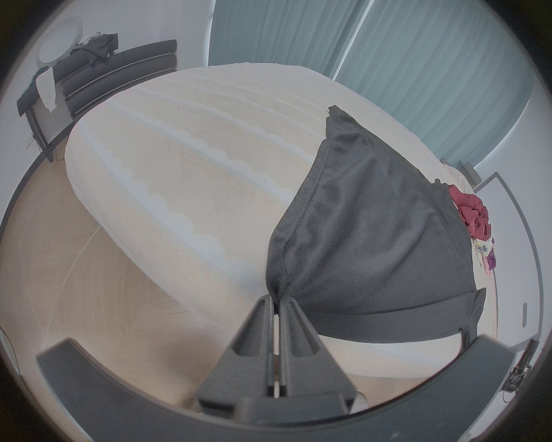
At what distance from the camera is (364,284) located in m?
0.12

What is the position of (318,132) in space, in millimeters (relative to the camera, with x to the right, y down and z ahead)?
(72, -150, 227)

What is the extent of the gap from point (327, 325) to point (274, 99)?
14.97 inches

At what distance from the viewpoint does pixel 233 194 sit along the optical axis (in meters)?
0.12

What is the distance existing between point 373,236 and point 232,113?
0.25 meters

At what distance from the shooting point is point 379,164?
213 millimetres

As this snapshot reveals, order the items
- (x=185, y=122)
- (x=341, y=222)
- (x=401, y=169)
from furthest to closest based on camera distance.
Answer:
(x=401, y=169), (x=185, y=122), (x=341, y=222)

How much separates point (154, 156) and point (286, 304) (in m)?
0.18

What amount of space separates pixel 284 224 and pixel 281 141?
124 millimetres

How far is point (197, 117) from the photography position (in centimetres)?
16.8

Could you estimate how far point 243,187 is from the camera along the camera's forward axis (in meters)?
0.13

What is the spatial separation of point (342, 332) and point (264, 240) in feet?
0.34

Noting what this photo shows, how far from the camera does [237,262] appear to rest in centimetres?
10.1

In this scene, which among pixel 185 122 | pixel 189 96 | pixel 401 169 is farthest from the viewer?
pixel 401 169

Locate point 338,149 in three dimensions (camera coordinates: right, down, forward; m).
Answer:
(0.094, -0.106, 0.201)

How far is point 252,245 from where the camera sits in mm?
109

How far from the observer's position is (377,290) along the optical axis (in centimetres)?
12.0

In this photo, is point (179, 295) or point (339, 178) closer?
point (179, 295)

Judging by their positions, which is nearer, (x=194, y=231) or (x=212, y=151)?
(x=194, y=231)

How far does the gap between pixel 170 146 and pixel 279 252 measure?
0.16m

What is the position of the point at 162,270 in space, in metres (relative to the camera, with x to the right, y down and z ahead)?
(-0.090, 0.040, 0.098)

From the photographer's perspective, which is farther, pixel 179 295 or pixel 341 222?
pixel 341 222

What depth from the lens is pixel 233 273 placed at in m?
0.10
